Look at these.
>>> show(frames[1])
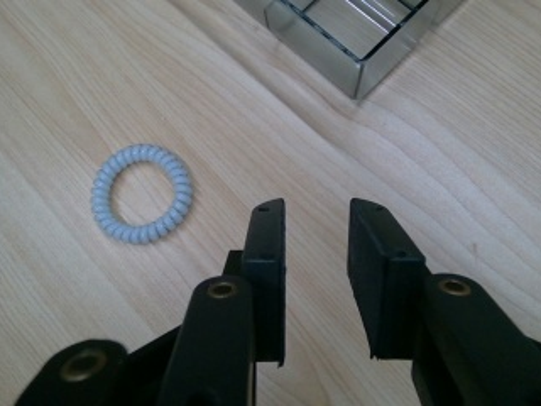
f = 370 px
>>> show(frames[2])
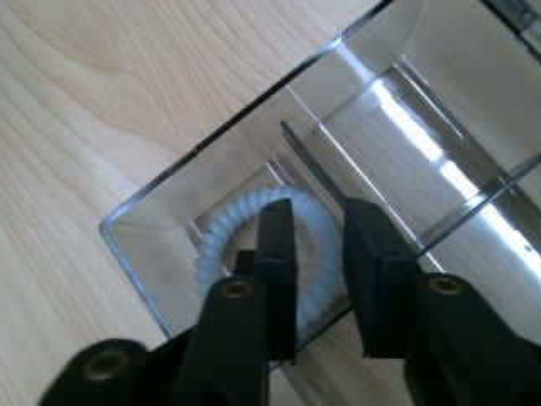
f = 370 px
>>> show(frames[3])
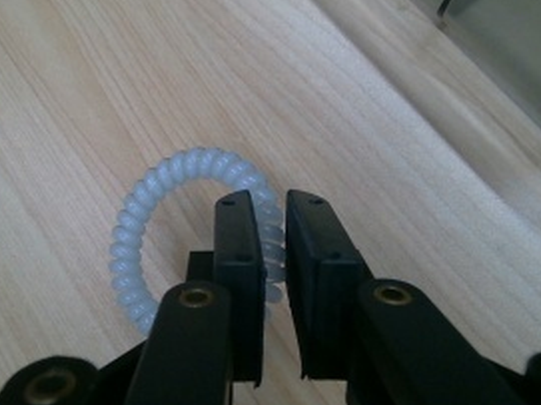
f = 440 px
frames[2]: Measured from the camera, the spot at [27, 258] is sixteen centimetres away.
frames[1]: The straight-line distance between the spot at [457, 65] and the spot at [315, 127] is eight centimetres.
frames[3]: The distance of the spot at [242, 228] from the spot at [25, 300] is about ten centimetres.
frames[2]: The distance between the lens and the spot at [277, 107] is eleven centimetres.
